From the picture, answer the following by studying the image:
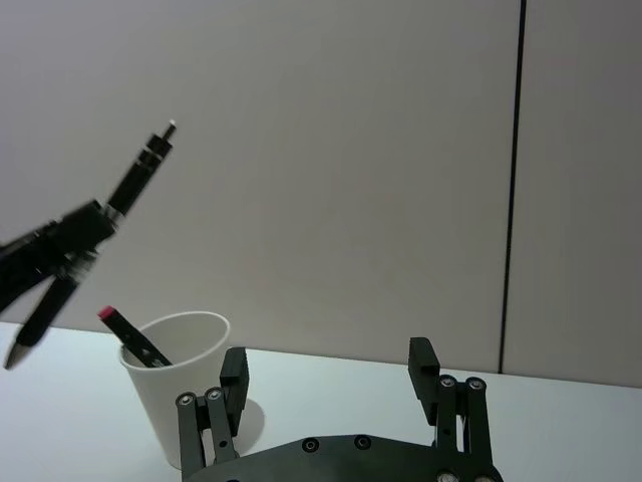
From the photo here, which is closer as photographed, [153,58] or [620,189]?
[620,189]

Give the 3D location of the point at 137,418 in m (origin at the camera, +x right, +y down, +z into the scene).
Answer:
(-0.190, 0.186, 0.412)

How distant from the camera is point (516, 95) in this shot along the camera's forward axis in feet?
1.085

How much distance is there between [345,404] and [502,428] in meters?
0.147

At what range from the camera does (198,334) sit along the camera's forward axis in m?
0.363

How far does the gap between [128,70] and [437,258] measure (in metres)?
0.388

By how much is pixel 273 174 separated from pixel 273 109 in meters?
0.066

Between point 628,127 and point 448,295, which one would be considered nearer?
point 628,127

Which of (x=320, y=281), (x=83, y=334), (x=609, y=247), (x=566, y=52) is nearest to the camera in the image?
(x=566, y=52)

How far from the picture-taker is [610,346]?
37.8cm

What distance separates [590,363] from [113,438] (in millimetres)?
480

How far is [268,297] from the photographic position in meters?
0.481

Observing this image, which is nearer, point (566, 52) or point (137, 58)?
point (566, 52)

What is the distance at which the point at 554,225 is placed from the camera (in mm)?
356

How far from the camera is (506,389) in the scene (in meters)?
0.398

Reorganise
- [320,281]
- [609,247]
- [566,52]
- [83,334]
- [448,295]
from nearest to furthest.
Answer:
[566,52] → [609,247] → [448,295] → [320,281] → [83,334]

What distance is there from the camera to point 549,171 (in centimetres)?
34.2

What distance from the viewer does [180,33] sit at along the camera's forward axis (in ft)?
1.307

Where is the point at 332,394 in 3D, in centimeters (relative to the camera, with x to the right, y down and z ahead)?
(1.4, 16.3, 42.0)

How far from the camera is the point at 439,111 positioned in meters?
0.352

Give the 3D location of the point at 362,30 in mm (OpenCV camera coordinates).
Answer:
(39, -187, 348)

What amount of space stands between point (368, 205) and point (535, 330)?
21.0 centimetres

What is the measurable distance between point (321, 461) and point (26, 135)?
1.892 feet
